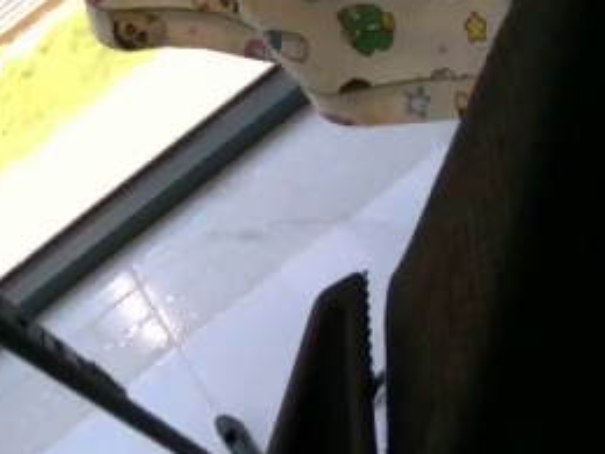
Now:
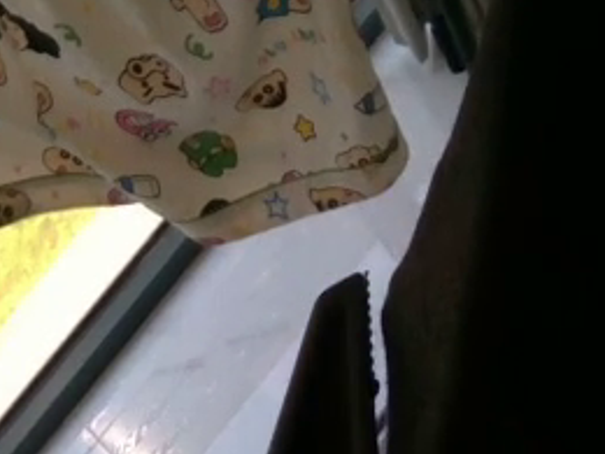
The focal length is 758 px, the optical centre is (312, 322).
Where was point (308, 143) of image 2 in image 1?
[473, 44]
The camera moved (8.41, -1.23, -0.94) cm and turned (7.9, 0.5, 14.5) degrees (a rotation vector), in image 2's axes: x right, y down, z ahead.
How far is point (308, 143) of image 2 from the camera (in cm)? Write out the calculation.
Same point in image 1: (473, 44)
Lens distortion: small
Corrected for the turn = (473, 44) rotated by (-7.9, -0.5, -14.5) degrees = (401, 128)
Parallax in x = 401 - 308 = 93 px
Pixels from centre = 401 - 312 = 89 px
Depth = (focal length * move right - pixels from centre * move ahead) / parallax = (758 * 8.41 - 89 * (-0.94)) / 93 = (6374.78 - (-83.66)) / 93 = 6458.44 / 93 = 69.4 cm
